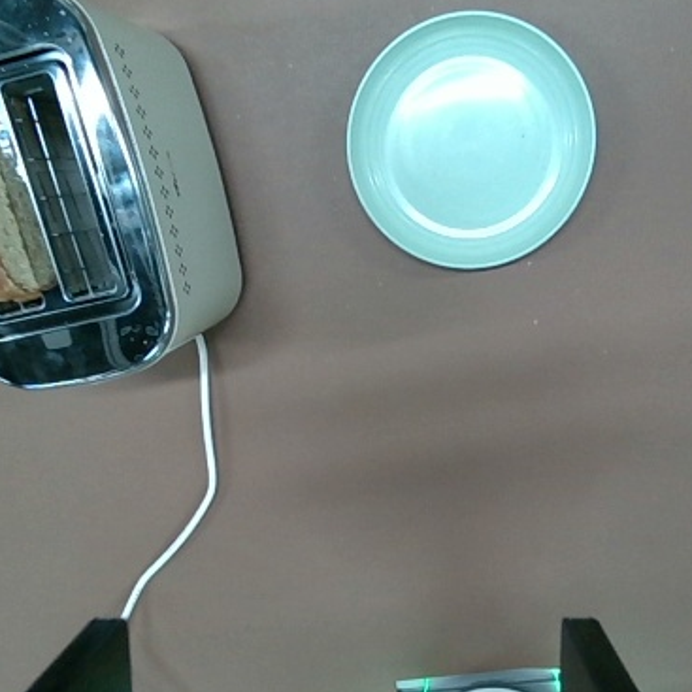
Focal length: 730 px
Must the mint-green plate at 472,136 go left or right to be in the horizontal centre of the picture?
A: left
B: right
A
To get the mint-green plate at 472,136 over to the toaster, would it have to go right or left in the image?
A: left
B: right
A
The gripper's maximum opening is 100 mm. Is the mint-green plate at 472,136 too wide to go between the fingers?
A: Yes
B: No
A
